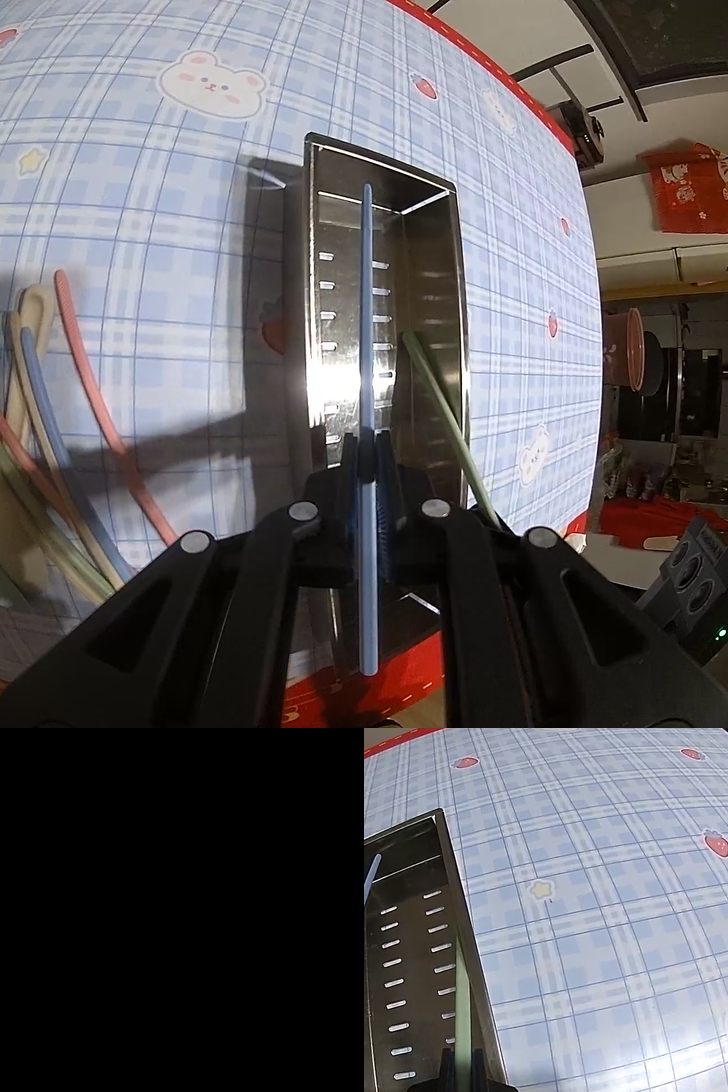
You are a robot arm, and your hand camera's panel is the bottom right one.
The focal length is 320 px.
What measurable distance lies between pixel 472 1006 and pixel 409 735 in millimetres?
465

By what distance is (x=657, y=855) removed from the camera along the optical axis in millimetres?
238

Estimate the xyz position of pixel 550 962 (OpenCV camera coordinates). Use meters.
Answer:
(0.003, 0.032, 0.194)

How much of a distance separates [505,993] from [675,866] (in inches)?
6.24

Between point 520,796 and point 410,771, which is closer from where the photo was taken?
point 520,796

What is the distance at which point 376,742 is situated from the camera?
3.283 ft

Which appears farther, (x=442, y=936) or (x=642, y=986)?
(x=442, y=936)

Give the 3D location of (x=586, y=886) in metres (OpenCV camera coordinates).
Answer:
(0.029, -0.017, 0.224)

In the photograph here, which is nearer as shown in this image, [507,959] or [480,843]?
[507,959]

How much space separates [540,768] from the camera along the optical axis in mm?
313

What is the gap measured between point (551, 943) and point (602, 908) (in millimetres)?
44

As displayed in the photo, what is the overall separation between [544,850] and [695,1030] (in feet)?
0.539

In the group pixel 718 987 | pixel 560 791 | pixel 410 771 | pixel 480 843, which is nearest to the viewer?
pixel 718 987

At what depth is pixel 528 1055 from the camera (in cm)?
16.3

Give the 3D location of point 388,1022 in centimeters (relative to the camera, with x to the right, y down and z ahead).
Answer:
(-10.0, 7.1, 17.5)

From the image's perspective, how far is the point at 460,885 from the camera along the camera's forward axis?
0.595 ft

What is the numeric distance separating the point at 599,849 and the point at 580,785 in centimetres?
8.8

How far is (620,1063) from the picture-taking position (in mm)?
159

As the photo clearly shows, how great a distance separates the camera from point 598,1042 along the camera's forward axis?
6.54 inches

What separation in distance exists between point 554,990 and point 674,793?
229 mm

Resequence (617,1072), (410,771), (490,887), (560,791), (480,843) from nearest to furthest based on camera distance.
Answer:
(617,1072)
(490,887)
(480,843)
(560,791)
(410,771)

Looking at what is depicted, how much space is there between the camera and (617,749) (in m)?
0.330

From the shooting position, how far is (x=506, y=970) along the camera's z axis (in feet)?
0.633
